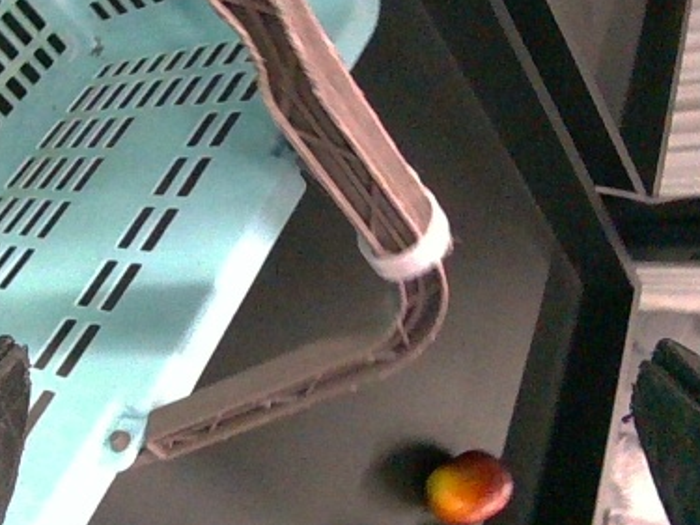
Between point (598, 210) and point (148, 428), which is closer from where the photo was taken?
point (148, 428)

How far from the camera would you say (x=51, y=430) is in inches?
9.83

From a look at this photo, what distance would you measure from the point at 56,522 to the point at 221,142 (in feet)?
0.567

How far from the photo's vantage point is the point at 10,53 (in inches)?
15.91

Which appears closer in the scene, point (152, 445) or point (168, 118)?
point (152, 445)

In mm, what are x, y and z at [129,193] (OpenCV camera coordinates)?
(-102, -32, 336)

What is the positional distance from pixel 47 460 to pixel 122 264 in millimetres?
87

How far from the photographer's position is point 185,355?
0.256m

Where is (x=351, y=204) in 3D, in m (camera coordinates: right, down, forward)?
(0.000, -0.014, 0.179)

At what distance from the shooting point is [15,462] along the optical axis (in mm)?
96

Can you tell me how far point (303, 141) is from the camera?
0.165m

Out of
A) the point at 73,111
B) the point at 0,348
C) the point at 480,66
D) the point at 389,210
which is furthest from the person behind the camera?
the point at 480,66

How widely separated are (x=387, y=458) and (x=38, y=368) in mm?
475

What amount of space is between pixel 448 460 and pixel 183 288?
567 mm

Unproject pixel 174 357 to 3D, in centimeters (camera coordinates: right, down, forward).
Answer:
(-6.0, 3.3, 25.4)

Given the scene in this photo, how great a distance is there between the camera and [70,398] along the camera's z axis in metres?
0.257

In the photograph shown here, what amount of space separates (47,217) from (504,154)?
661 mm

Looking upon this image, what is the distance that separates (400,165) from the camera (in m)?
0.176

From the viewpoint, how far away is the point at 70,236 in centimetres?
33.1

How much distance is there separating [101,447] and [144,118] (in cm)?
19.7

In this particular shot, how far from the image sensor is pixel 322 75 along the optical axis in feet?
0.506

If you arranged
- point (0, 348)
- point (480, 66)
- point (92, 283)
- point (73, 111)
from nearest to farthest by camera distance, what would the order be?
point (0, 348) < point (92, 283) < point (73, 111) < point (480, 66)

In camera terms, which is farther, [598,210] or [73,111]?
[598,210]
